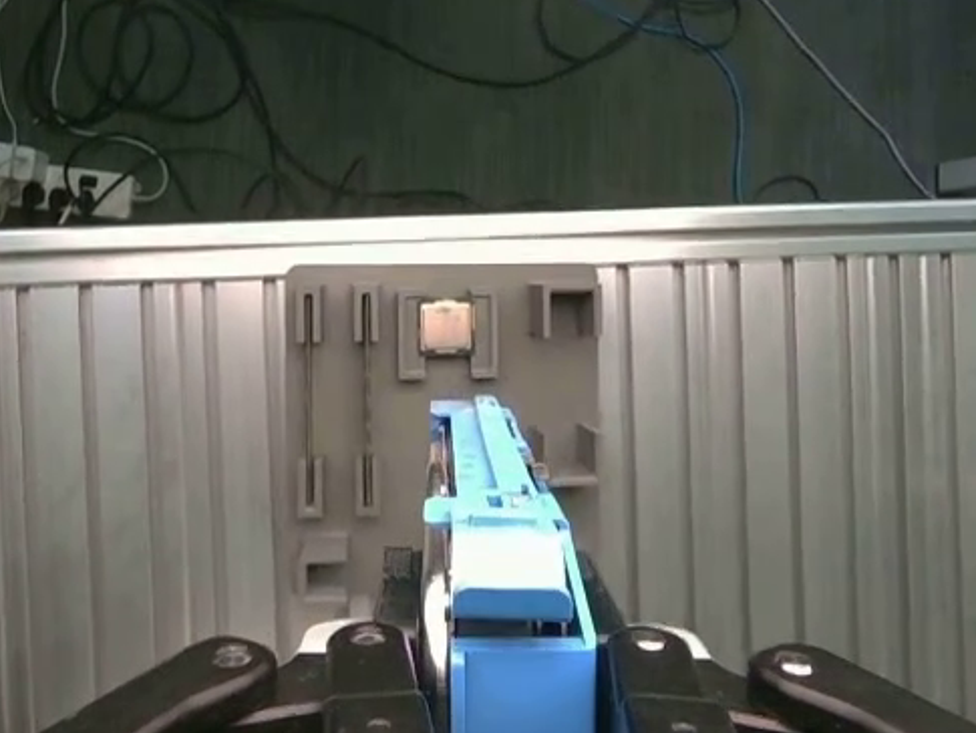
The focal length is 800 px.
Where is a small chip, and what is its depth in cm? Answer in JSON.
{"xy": [445, 319], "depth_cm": 51.7}
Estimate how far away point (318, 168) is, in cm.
133.0
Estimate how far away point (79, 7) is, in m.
1.31
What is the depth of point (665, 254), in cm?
54.8
